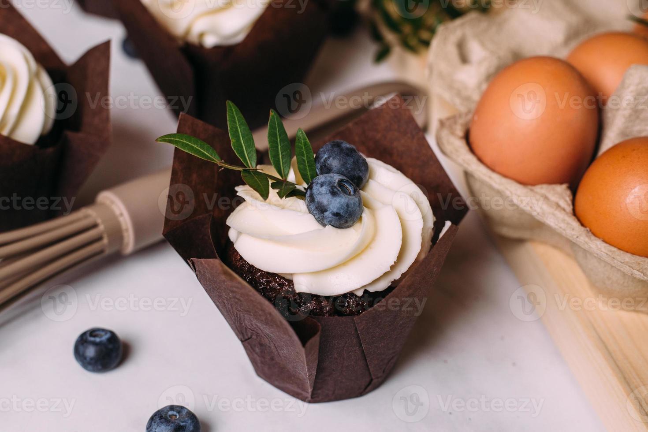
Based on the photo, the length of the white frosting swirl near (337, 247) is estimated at 61 millimeters.
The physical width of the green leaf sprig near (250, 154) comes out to 24 millimeters.
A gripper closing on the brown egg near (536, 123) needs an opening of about 43 millimeters.
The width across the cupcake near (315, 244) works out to 93 millimeters.
